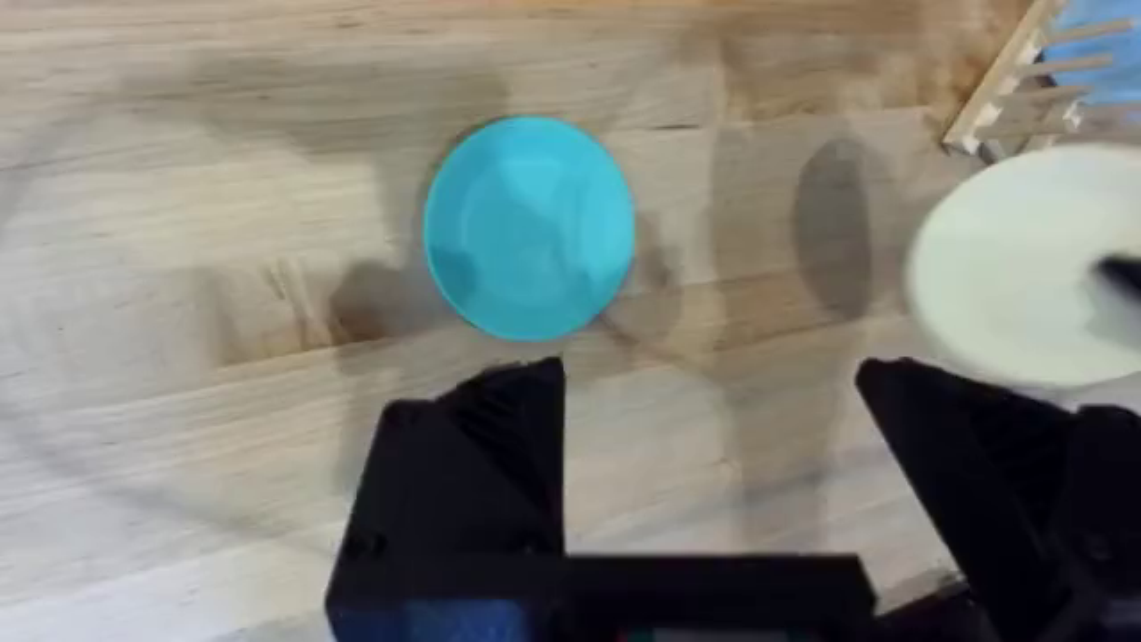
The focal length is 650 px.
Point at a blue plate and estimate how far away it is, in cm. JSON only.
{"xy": [528, 207], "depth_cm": 33.7}
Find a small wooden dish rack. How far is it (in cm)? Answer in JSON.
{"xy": [1024, 113], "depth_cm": 45.7}
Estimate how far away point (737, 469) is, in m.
0.425
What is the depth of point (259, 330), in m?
0.306
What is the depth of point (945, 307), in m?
0.305
